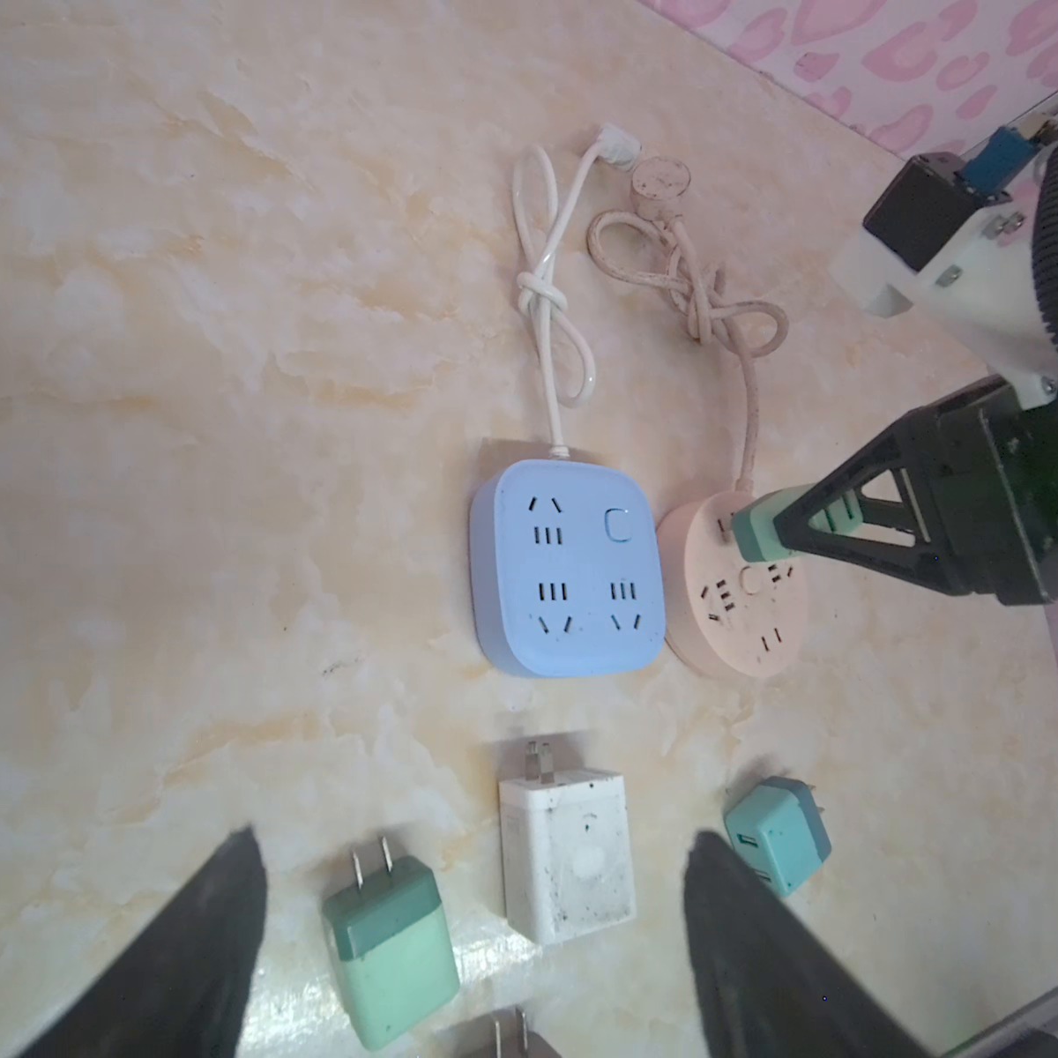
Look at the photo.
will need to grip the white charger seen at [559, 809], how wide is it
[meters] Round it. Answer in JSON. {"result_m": 0.06}
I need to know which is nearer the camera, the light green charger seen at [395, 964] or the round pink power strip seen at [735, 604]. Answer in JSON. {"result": "light green charger"}
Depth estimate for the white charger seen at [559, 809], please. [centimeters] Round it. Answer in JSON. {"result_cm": 25}
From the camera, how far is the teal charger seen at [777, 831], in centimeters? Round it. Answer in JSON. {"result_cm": 32}
